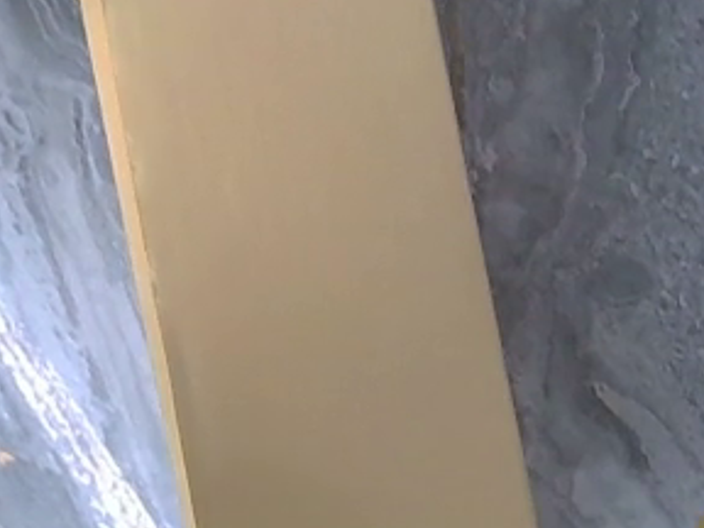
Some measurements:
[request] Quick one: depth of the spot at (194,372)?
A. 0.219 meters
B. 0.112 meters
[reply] B
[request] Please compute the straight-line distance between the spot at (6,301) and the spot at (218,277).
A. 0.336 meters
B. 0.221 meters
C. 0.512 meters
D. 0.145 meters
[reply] D
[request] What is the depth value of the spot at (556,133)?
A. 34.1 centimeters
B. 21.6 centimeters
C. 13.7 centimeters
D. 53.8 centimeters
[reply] B
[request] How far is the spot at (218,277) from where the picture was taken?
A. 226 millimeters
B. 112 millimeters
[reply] B
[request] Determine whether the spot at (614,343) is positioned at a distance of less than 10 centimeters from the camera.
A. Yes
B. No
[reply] B
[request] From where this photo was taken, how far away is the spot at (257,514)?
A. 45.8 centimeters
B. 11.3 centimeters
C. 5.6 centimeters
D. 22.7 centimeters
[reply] B
